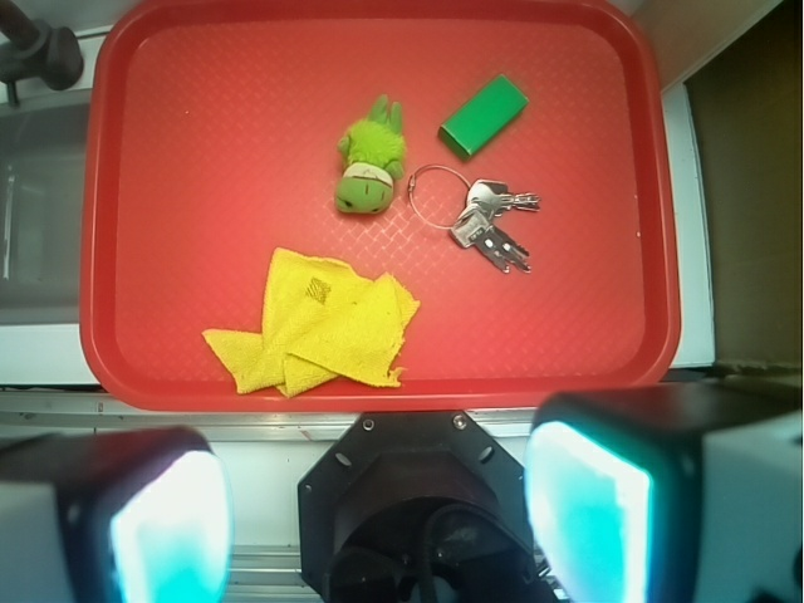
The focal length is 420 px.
For the block, the width is 3.0 cm.
Measured from the camera, the tray is 29.0 cm away.
The z-distance from the camera to the plush is 26.3 cm.
Looking through the camera, the block is about 28.7 cm away.
